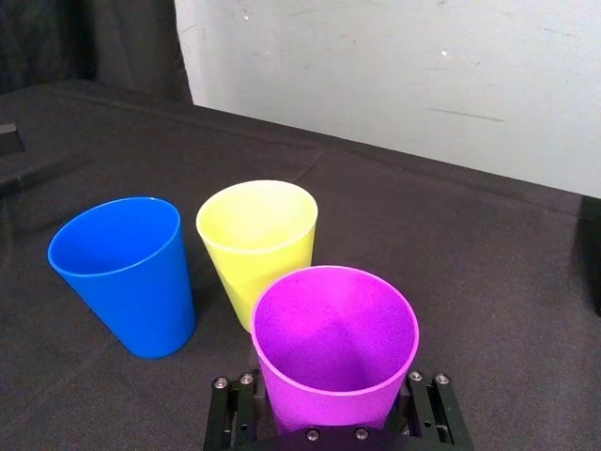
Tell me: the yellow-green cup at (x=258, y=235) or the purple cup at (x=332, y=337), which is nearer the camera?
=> The purple cup
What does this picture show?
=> It shows a black gripper at a purple cup, with a yellow cup and a blue cup nearby on a dark cloth.
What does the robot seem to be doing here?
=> Handling plastic cups
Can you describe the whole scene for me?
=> Three plastic cups, one blue, one yellow and one purple, are in view over a dark cloth-covered surface. The purple cup is closest to the camera, between the black jaws of a gripper. A pale, scuffed panel stands behind the cloth.
